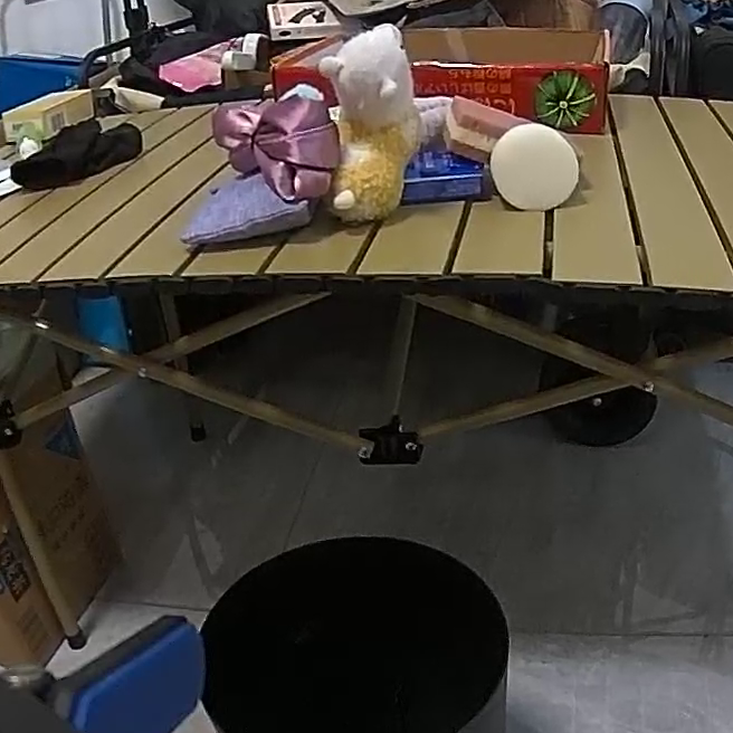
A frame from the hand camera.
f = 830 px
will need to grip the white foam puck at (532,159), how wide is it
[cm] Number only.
6.3
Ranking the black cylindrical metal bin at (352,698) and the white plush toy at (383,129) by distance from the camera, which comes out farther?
black cylindrical metal bin
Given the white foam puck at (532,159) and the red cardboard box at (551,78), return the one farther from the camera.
red cardboard box
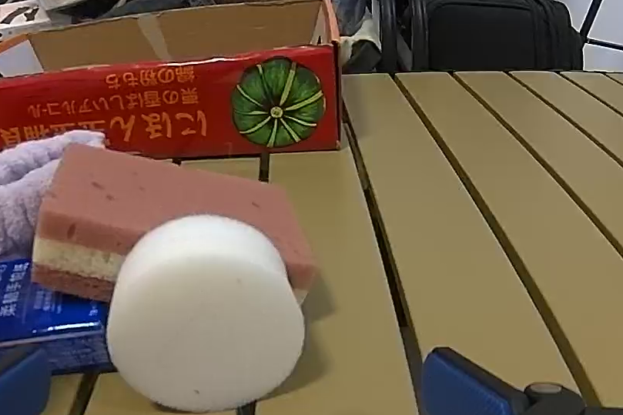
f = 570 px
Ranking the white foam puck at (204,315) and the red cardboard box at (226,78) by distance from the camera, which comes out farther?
red cardboard box
